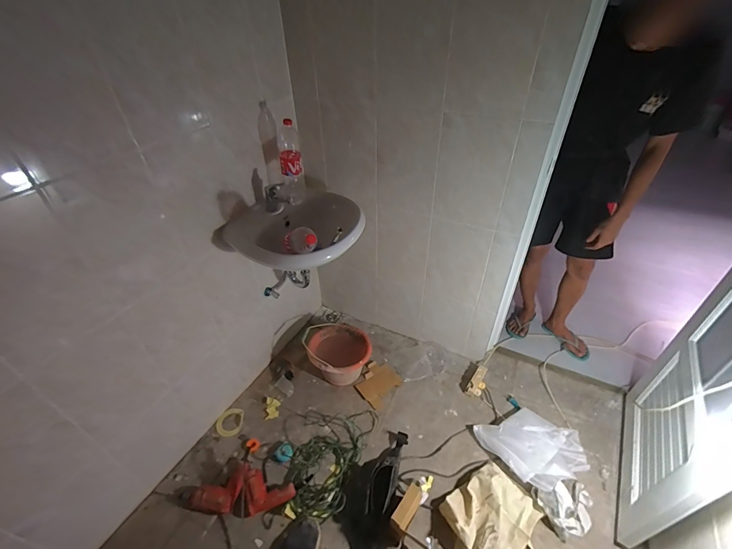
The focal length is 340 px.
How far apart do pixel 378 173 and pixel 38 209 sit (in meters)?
1.035

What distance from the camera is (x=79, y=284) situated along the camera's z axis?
0.861 m

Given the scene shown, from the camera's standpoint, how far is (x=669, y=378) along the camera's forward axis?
1206 millimetres

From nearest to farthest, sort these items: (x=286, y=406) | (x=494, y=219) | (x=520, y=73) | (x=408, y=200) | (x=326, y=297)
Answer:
(x=520, y=73) → (x=494, y=219) → (x=408, y=200) → (x=286, y=406) → (x=326, y=297)

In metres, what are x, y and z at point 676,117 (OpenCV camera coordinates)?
(0.945, -0.479, 1.037)

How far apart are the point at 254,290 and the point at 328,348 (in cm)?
45.1

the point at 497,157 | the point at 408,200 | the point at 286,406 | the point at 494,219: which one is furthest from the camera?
the point at 286,406

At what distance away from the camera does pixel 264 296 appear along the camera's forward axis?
5.088 ft

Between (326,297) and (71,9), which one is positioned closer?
(71,9)

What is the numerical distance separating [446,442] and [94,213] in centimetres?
143.2

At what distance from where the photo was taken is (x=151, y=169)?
101.1 cm

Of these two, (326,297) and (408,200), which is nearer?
(408,200)

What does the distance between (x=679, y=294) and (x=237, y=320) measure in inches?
94.85

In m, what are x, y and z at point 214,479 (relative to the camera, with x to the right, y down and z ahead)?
(-0.576, 0.776, 1.293)

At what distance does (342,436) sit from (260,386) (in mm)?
500

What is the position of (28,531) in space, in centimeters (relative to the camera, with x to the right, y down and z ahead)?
(-92.9, 70.6, 93.8)

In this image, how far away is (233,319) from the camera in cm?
142.9

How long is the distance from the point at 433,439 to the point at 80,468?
3.958 feet

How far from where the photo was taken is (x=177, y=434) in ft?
4.310

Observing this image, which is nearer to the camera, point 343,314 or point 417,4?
point 417,4

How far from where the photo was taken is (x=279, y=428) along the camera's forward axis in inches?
57.50

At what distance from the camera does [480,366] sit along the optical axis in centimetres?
161.5

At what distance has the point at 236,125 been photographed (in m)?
1.170
